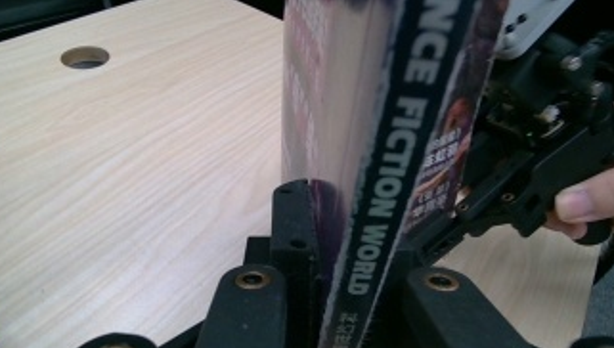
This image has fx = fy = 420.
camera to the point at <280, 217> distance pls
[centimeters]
9.3 centimeters.

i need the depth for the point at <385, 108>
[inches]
1.9 inches.

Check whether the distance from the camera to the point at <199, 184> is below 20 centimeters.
No.

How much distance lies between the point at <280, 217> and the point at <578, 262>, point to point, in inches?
13.3 inches.

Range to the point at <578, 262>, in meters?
0.338 meters.

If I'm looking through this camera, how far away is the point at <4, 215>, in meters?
0.282 meters.

